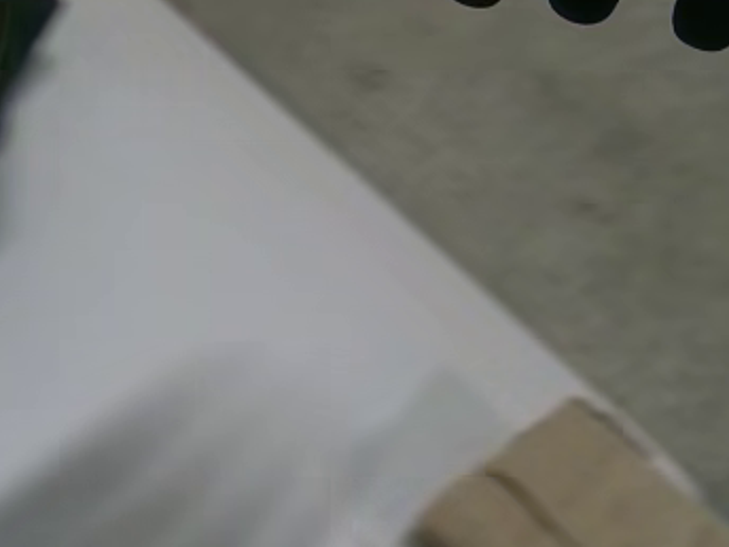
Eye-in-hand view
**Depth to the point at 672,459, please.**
I'd say 707 mm.

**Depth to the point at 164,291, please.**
I'd say 393 mm.

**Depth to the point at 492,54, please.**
I'd say 664 mm.

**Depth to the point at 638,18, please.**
I'd say 628 mm.

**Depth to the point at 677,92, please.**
I'd say 633 mm.

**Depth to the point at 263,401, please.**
I'd say 382 mm.

